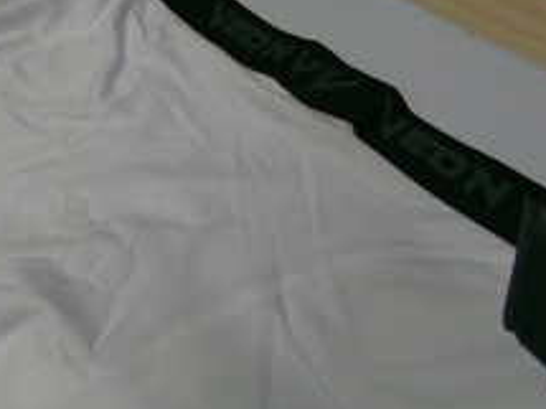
the depth at the surface at (74, 146)? No need to be exact. Use a full sentence.

Measured from the camera, the surface at (74, 146) is 0.26 m away.

Quick one: depth of the surface at (36, 318)? No need to be exact. Use a full sentence.

In this image, the depth of the surface at (36, 318) is roughly 0.21 m.

Distance of the surface at (199, 362) relative to the surface at (306, 11)? No need to be exact. Use a full sentence.

As the crow flies, the surface at (306, 11) to the surface at (199, 362) is 0.22 m.

Tell me the distance between the camera and the surface at (199, 362). No need to be exact. Use a full sentence.

Measured from the camera, the surface at (199, 362) is 0.20 m away.

How much farther into the scene does the surface at (153, 34) lie than the surface at (407, 389)? No need to be exact. Use a full sentence.

The depth gap between the surface at (407, 389) and the farther surface at (153, 34) is 0.11 m.

